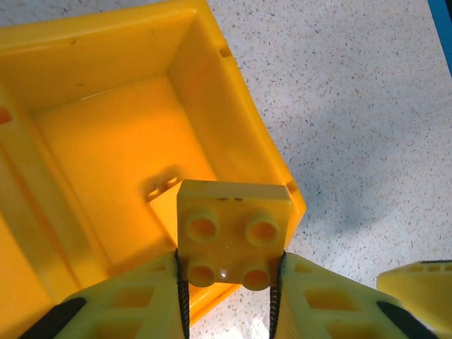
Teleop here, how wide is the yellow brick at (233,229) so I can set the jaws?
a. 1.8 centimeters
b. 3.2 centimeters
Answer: b
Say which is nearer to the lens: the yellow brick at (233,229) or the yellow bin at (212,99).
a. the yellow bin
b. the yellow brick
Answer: b
